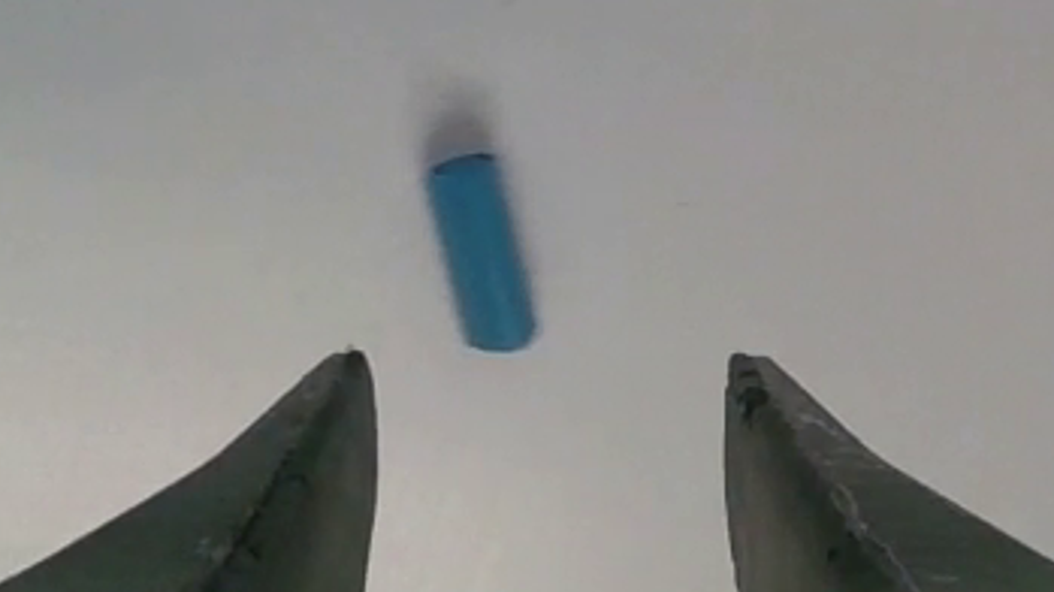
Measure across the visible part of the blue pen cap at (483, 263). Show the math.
True span ≈ 3.3 cm
Endpoints: (458, 159), (505, 352)
Span in the image = √((505 - 458)² + (352 - 159)²) = 199 px
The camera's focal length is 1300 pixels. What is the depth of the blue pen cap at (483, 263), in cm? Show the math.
Distance from the camera = focal length × true span / span in the image = 1300 × 3.3 / 199 = 21.6 cm
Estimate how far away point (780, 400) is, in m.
0.128
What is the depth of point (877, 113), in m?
0.233
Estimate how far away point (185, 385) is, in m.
0.202
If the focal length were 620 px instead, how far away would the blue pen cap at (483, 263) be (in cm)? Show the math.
Distance from the camera = focal length × true span / span in the image = 620 × 3.3 / 199 = 10.3 cm
